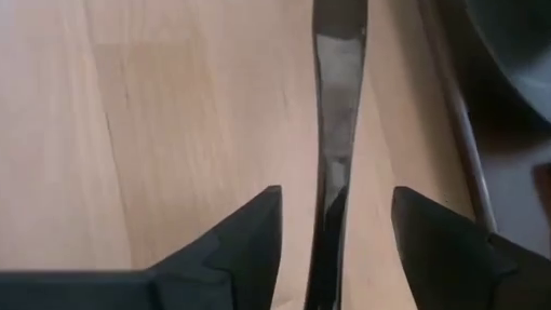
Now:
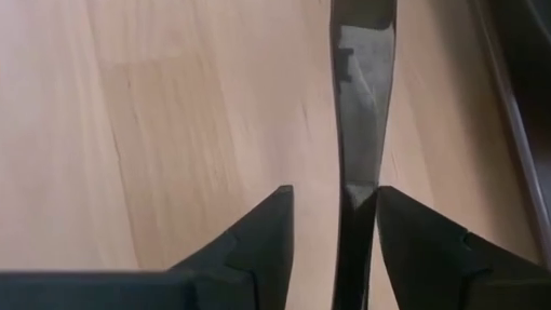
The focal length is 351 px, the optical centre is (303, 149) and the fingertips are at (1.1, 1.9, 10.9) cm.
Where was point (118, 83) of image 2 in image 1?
[113, 72]
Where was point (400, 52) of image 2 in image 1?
[367, 53]
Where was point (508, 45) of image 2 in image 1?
[456, 55]
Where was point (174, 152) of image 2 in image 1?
[166, 140]
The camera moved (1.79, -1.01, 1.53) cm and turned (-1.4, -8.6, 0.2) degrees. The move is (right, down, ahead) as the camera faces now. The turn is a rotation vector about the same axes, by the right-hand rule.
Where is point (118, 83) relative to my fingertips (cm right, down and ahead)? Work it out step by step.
In image 1: (113, 72)
Lens distortion: small
Corrected for the turn = (113, 72) rotated by (1.4, 8.6, -0.2) degrees = (175, 69)
Parallax in x = 175 − 118 = 57 px
Pixels from centre = 175 − 303 = -128 px
Depth = (focal length × move right − pixels from centre × move ahead) ÷ parallax = (351 × 1.79 − (-128) × 1.53) ÷ 57 = (628.29 − (-195.84)) ÷ 57 = 824.13 ÷ 57 = 14.5 cm
Right of the camera = (x − centre x) × depth ÷ focal length = (118 − 303) × 14.5 ÷ 351 = -7.6 cm
Down from the camera = (y − centre y) × depth ÷ focal length = (83 − 149) × 14.5 ÷ 351 = -2.7 cm
From the fingertips = (right, down, depth) − fingertips = (-7.6, -2.7, 14.5) − (1.1, 1.9, 10.9) = (-8.7, -4.6, 3.6) cm
Between the fingers? no
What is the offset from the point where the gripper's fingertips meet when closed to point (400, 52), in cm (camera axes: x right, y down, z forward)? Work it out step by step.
In image 1: (367, 53)
Lens distortion: small
Corrected for the turn = (367, 53) rotated by (1.4, 8.6, -0.2) degrees = (424, 39)
Parallax in x = 424 − 400 = 24 px
Pixels from centre = 424 − 303 = 121 px
Depth = (focal length × move right − pixels from centre × move ahead) ÷ parallax = (351 × 1.79 − 121 × 1.53) ÷ 24 = (628.29 − 185.13) ÷ 24 = 443.16 ÷ 24 = 18.5 cm
Right of the camera = (x − centre x) × depth ÷ focal length = (400 − 303) × 18.5 ÷ 351 = 5.1 cm
Down from the camera = (y − centre y) × depth ÷ focal length = (52 − 149) × 18.5 ÷ 351 = -5.1 cm
From the fingertips = (right, down, depth) − fingertips = (5.1, -5.1, 18.5) − (1.1, 1.9, 10.9) = (4.0, -7.0, 7.6) cm
Between the fingers? no
